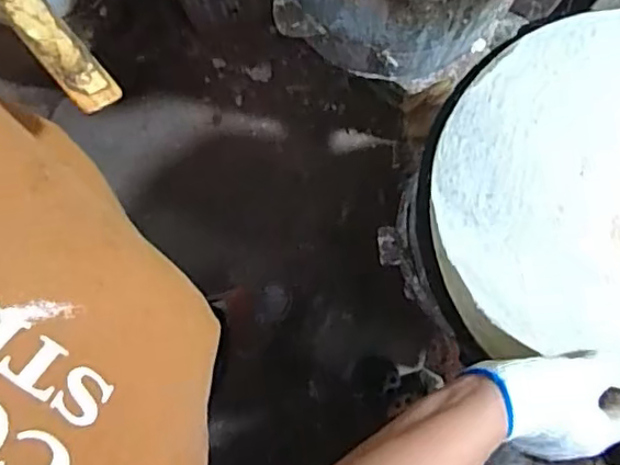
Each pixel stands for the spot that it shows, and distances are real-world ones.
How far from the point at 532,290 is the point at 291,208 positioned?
0.80 m

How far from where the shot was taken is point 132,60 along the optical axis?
134.4cm

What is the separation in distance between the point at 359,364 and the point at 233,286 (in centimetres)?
29.2

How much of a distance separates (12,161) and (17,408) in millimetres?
141

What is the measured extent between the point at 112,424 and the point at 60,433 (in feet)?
0.08

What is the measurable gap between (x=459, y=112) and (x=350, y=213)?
70.5 cm

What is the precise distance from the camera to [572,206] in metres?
0.54

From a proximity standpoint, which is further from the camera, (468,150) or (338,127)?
(338,127)

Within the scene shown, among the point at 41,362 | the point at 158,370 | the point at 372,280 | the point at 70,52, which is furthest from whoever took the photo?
the point at 372,280

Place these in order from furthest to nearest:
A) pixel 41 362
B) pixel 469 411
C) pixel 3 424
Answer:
pixel 469 411 → pixel 41 362 → pixel 3 424

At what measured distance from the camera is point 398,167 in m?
1.29

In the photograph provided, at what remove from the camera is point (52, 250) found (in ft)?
0.99

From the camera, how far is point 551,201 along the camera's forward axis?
54.3 cm

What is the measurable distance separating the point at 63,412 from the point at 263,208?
1.04 meters

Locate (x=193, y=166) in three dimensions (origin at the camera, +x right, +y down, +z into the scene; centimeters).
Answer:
(-23.9, -14.0, 129.9)

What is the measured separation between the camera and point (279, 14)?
0.83 meters

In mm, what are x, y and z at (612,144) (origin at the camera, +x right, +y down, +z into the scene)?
(271, -80, 547)

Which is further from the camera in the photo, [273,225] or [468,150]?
[273,225]

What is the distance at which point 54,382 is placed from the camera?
25.0 centimetres

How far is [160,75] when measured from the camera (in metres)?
1.36

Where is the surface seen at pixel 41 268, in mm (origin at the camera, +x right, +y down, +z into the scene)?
(-120, 15, 287)

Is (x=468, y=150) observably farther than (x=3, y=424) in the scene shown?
Yes

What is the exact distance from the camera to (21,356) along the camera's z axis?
0.25 metres
